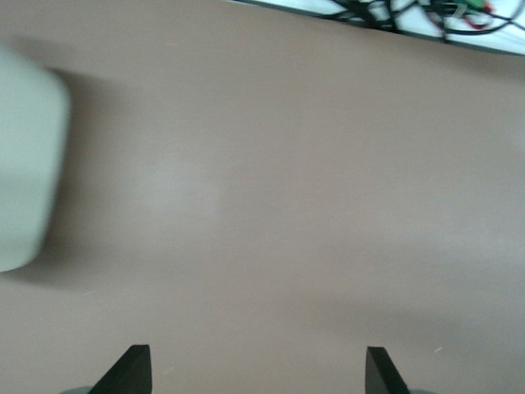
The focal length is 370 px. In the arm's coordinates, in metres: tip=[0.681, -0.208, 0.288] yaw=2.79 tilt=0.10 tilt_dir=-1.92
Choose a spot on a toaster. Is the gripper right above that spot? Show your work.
Toaster: at (15, 156)
Spot straight below the gripper: (273, 283)
Gap right in the picture ~ -0.261 m
Gap up in the picture ~ 0.145 m
Picture right, in the arm's axes = (cos(yaw), sin(yaw)) = (cos(2.79), sin(2.79)) = (-0.939, 0.344)
Picture up, in the arm's axes = (-sin(yaw), cos(yaw)) = (-0.344, -0.939)
Move = gap right * picture right + gap up * picture up = -0.261 * (-0.939, 0.344) + 0.145 * (-0.344, -0.939) = (0.195, -0.226) m
Goal = tip + move = (0.681, -0.208) + (0.195, -0.226) = (0.876, -0.434) m
Distance to move = sqrt(0.195**2 + (-0.226)**2) = 0.298 m
Lined up (within 0.02 m)? 0.298 >= 0.02, so no
